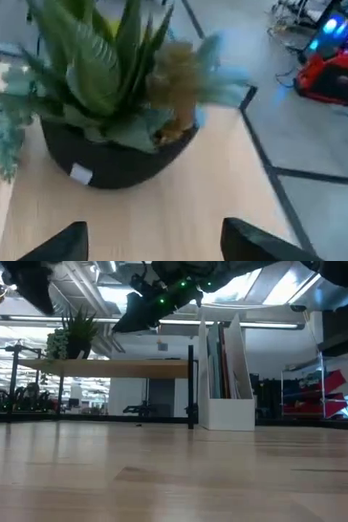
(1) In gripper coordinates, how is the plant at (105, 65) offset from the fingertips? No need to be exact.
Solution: left 2 centimeters, up 5 centimeters, forward 9 centimeters
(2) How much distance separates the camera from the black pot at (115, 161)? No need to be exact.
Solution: 20 centimeters
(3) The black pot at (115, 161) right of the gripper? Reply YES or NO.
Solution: NO
